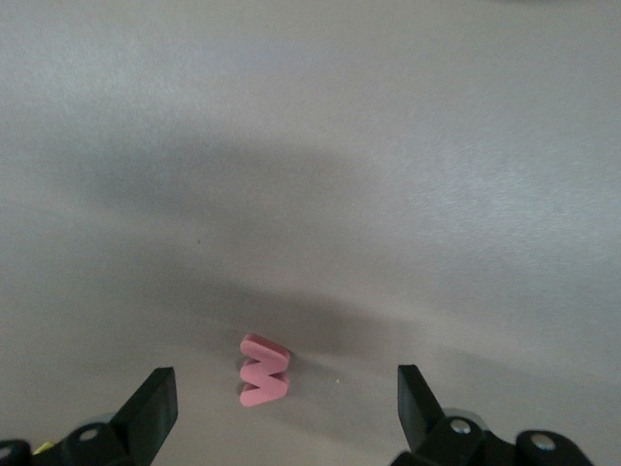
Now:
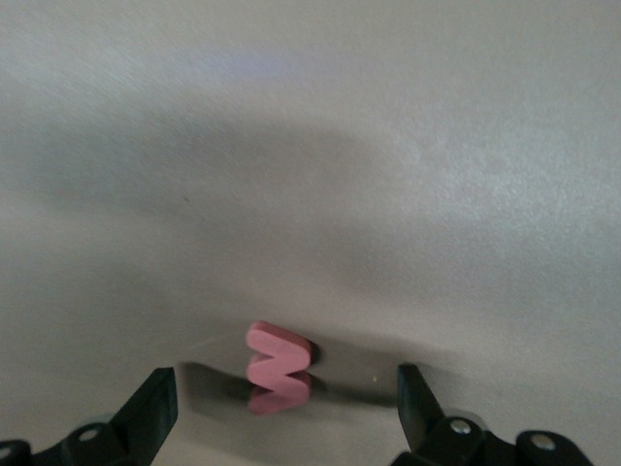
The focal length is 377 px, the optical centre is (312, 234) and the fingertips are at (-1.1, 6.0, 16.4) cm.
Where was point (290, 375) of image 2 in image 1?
[274, 379]
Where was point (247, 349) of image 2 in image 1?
[241, 354]
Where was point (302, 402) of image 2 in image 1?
[285, 407]
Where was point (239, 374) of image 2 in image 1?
[230, 376]
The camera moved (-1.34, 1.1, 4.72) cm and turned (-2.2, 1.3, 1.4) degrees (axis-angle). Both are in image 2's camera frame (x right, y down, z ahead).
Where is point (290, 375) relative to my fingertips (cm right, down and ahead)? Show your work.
In image 1: (274, 379)
Lens distortion: small
With the camera's turn undone = (274, 379) rotated by (2.2, -1.3, -1.4) degrees = (269, 364)
Shift in x = 269 - 290 = -21 px
Pixels from centre = 269 - 312 = -43 px
Depth = (focal length * move right - pixels from centre * move ahead) / shift = (377 * (-1.34) - (-43) * 4.72) / (-21) = (-505.18 - (-202.96)) / (-21) = -302.22 / (-21) = 14.4 cm
Right of the camera = (x - centre x) * depth / focal length = (290 - 312) * 14.4 / 377 = -0.8 cm
Down from the camera = (y - centre y) * depth / focal length = (375 - 234) * 14.4 / 377 = 5.4 cm
From the fingertips = (right, down, depth) - fingertips = (-0.8, 5.4, 14.4) - (-1.1, 6.0, 16.4) = (0.3, -0.6, -2.0) cm
Between the fingers? yes
